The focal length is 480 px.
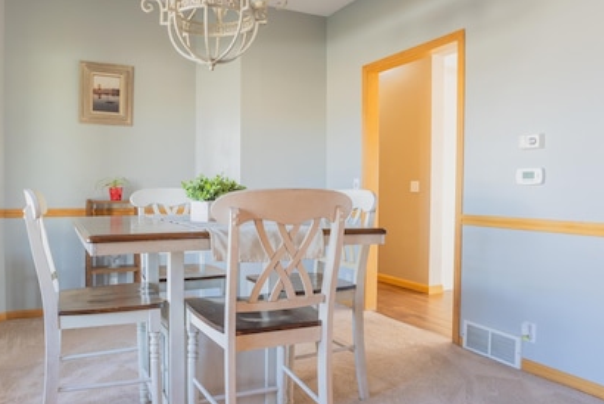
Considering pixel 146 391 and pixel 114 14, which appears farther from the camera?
pixel 114 14

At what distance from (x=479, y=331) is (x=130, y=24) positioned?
3591 mm

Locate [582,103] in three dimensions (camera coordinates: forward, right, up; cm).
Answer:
(258, 141, 50)

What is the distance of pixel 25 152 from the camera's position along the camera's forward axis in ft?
11.8

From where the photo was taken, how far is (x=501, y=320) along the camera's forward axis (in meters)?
3.01

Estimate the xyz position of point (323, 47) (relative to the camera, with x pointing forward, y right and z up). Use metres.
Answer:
(4.59, 0.19, 1.47)

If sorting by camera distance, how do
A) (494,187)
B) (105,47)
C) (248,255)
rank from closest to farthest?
(248,255) < (494,187) < (105,47)

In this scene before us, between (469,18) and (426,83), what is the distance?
1.70 m

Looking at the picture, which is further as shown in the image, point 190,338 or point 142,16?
point 142,16

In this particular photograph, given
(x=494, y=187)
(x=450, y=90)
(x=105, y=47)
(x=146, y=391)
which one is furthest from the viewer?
(x=450, y=90)

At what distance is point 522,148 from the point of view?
113 inches

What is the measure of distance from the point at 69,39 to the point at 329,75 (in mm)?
2321

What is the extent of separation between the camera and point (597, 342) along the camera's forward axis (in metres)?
2.54

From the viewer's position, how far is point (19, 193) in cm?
361

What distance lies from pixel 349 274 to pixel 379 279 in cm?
133

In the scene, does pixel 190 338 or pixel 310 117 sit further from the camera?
pixel 310 117

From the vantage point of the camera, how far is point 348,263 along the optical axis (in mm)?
2669

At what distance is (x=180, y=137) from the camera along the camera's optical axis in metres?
4.27

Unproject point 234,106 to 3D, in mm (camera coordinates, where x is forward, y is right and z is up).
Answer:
(4181, -604, 843)

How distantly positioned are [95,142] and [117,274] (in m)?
1.14

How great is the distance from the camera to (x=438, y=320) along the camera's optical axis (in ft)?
12.8

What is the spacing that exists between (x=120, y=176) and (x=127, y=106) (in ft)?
1.99

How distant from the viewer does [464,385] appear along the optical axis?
261 centimetres
